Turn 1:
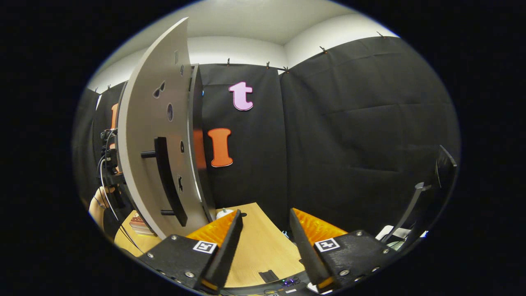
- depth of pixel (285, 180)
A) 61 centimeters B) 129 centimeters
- B) 129 centimeters
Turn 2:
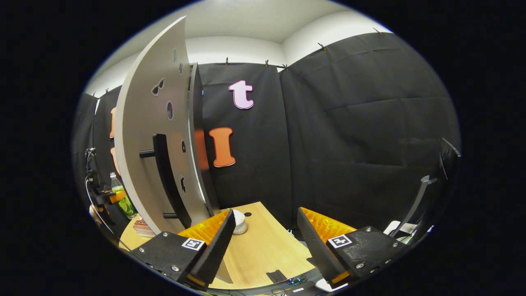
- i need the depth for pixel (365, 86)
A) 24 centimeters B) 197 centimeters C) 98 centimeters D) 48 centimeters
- D) 48 centimeters
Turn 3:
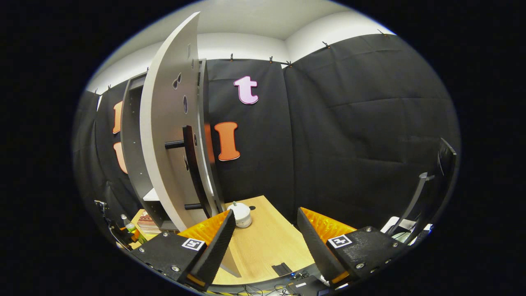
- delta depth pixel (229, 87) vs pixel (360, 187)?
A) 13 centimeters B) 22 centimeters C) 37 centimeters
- C) 37 centimeters
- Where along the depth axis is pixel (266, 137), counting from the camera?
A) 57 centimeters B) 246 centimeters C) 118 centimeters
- C) 118 centimeters
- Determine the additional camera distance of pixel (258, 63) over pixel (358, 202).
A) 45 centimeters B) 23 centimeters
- A) 45 centimeters
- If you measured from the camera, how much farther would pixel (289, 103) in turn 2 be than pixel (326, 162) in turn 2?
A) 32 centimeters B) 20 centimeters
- A) 32 centimeters
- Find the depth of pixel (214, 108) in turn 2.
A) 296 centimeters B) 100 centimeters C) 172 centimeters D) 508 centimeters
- B) 100 centimeters
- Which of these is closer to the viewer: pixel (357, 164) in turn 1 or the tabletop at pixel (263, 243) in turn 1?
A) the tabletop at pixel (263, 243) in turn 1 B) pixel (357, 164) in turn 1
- A) the tabletop at pixel (263, 243) in turn 1
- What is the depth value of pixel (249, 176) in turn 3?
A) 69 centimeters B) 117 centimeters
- B) 117 centimeters
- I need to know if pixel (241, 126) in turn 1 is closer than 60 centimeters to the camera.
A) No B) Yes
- A) No
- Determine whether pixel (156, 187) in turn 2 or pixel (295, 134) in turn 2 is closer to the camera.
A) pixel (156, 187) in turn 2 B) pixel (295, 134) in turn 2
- A) pixel (156, 187) in turn 2
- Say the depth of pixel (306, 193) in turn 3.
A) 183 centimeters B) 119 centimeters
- B) 119 centimeters
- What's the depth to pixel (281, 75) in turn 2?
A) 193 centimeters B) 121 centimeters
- B) 121 centimeters
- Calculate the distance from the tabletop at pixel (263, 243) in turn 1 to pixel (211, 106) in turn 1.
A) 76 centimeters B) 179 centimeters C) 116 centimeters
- C) 116 centimeters
